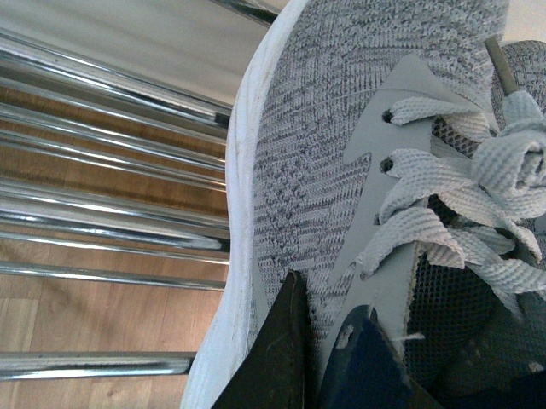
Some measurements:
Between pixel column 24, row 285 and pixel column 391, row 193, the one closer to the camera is pixel column 391, row 193.
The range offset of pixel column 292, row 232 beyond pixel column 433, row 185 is 3 centimeters.
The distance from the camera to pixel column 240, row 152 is 13 centimeters.
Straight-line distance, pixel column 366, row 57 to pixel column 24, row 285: 65 centimeters.
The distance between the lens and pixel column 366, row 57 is 10 centimeters.
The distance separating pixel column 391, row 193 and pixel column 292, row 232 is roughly 3 centimeters.
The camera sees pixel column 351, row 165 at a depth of 9 centimeters.
